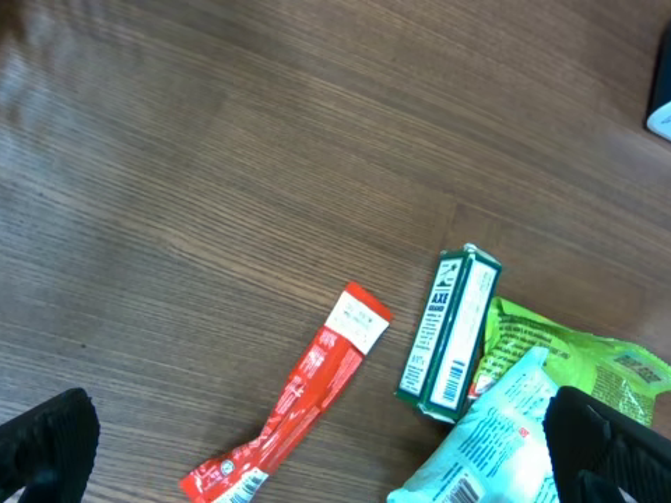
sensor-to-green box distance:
24.9 centimetres
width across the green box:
3.6 centimetres
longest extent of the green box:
9.8 centimetres
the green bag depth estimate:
27.7 centimetres
